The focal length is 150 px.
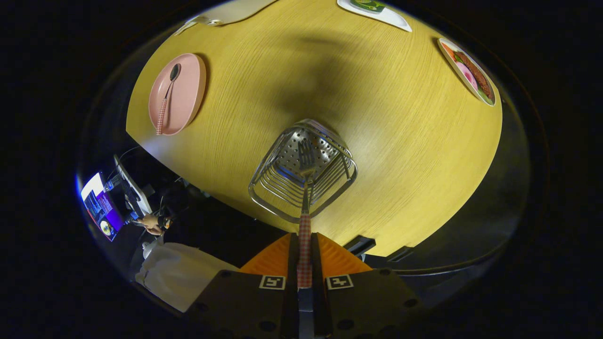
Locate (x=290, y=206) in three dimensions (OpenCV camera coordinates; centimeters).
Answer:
(-2.7, 6.5, 28.0)

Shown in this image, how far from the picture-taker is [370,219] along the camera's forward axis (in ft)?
0.890

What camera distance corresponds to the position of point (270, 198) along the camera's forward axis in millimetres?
277

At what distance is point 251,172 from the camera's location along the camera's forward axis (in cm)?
25.6

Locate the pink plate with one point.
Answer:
[188, 90]

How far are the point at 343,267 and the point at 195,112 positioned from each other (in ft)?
1.037

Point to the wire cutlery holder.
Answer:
[321,156]

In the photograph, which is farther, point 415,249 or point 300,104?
point 415,249

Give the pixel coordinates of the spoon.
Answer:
[167, 96]

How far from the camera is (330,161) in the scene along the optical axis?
218mm

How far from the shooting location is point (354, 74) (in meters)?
0.156

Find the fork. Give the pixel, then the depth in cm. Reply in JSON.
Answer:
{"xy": [305, 221], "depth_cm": 14.3}

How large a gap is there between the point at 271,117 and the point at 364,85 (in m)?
0.143

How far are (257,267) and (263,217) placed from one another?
236 mm

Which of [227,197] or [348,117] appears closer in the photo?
[348,117]

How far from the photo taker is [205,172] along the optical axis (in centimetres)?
27.3

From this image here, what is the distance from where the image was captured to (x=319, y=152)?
0.696ft

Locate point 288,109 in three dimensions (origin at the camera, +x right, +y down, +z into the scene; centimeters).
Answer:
(-2.4, -10.6, 19.8)

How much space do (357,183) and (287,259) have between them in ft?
0.589

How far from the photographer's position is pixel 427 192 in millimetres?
224

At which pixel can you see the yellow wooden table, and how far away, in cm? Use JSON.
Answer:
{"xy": [400, 141], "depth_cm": 19.2}

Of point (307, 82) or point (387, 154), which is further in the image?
point (387, 154)
